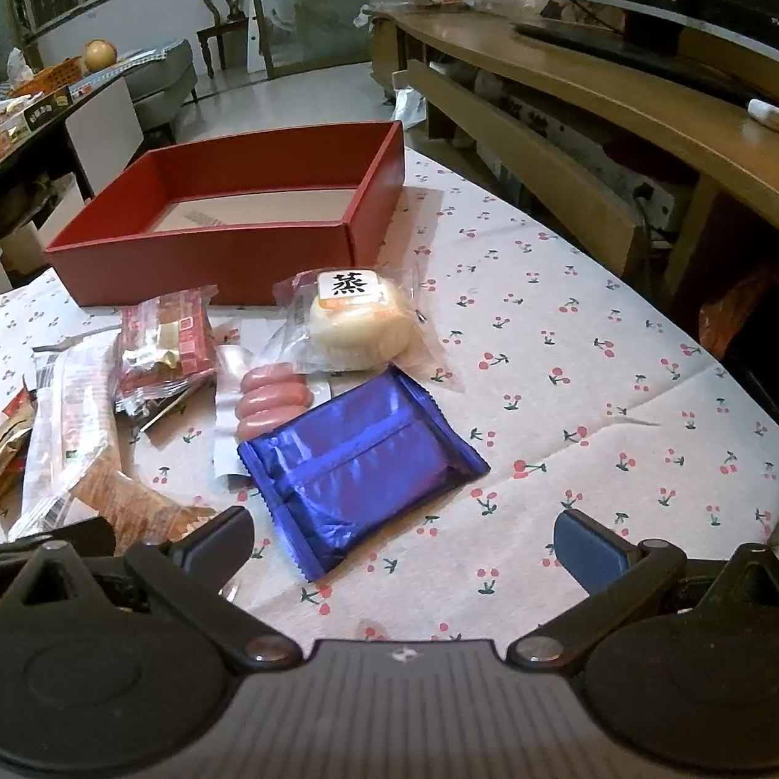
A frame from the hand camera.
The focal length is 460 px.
Q: Viewing this photo on a small screen that starts at the top and scrolls down, which of the wrapped pale round bun or the shiny blue foil packet at (358, 461) comes into view first? Format: JSON
A: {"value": "the wrapped pale round bun"}
Q: If a level laser beam moves downward across the image from its top, which of the wrapped pale round bun or the shiny blue foil packet at (358, 461) does it cross first? Format: JSON
A: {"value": "the wrapped pale round bun"}
